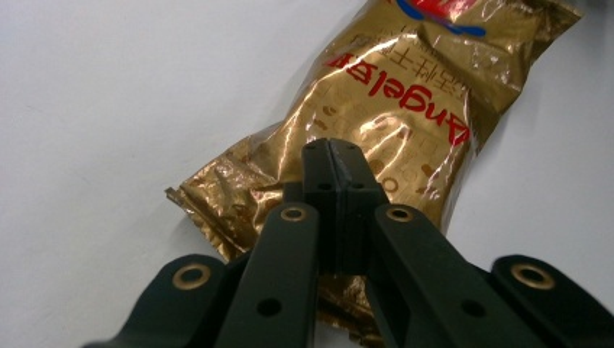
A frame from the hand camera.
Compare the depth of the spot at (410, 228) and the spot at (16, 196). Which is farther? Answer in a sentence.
Between the spot at (410, 228) and the spot at (16, 196), the object deeper in the scene is the spot at (16, 196).
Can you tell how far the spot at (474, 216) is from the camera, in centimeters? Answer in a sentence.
The distance from the camera to the spot at (474, 216) is 13.7 cm.
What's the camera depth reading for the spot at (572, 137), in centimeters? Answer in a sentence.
The distance from the camera to the spot at (572, 137) comes out to 16.9 cm.
